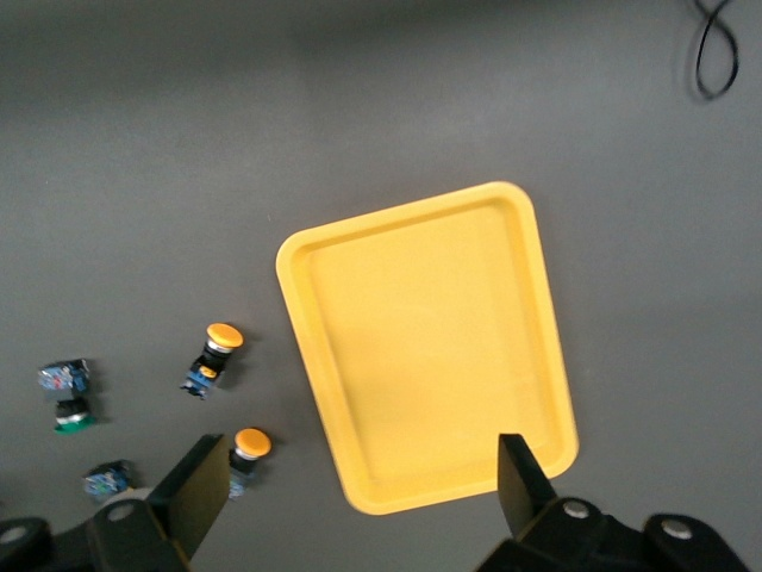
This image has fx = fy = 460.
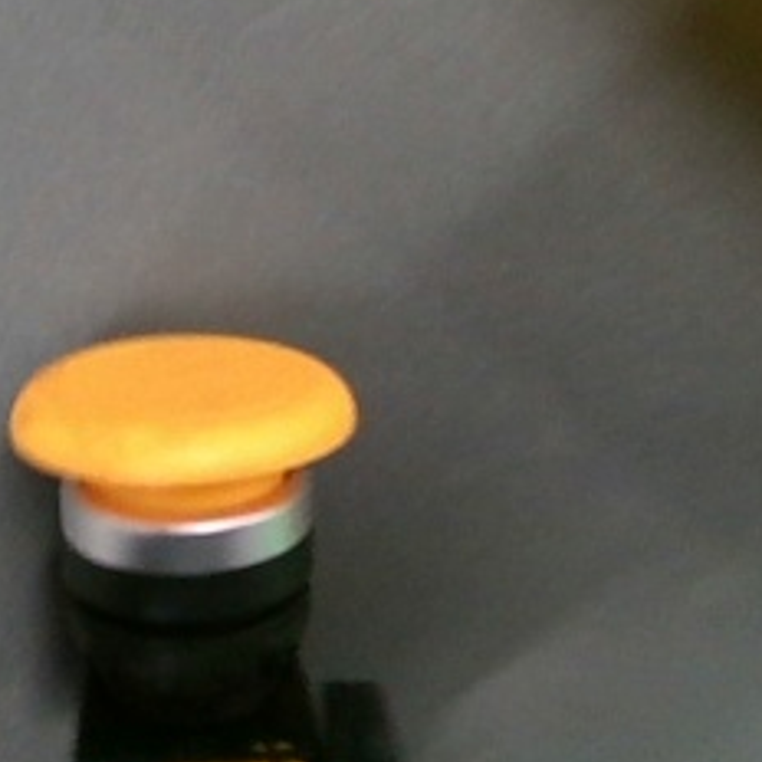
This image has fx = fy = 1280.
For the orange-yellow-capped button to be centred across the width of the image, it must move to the right.
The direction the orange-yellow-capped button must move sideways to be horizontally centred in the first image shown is right.
